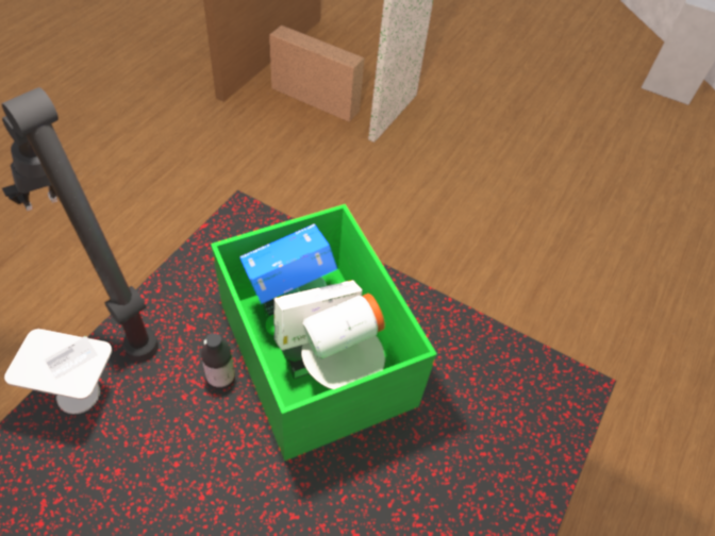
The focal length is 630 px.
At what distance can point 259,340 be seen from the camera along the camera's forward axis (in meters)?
1.392

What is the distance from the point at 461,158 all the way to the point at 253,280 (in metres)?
1.873

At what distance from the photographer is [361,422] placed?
4.123 ft

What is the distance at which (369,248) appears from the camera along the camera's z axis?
1296 mm

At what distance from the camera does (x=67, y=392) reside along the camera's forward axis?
3.731 ft

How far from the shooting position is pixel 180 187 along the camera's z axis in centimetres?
266.6

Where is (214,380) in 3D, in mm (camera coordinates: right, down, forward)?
(-294, 230, 1283)

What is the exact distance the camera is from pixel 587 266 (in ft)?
8.401

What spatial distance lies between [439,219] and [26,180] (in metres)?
1.768

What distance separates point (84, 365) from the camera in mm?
1174

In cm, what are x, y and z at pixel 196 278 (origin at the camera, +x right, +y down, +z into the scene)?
(-38.4, 2.4, 148.7)

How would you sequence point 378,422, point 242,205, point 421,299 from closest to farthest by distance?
point 378,422, point 421,299, point 242,205

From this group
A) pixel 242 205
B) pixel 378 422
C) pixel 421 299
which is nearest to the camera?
pixel 378 422

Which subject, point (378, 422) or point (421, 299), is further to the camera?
point (421, 299)

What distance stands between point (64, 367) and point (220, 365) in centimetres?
29.2

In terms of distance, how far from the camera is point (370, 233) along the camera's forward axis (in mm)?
2585

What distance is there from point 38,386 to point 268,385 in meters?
0.433

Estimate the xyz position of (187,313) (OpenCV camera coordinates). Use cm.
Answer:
(-38.8, 10.3, 142.5)

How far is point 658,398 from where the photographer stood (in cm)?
222.3

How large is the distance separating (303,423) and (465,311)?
52.6cm

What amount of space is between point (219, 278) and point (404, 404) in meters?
0.464

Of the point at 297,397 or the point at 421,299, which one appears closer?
the point at 297,397
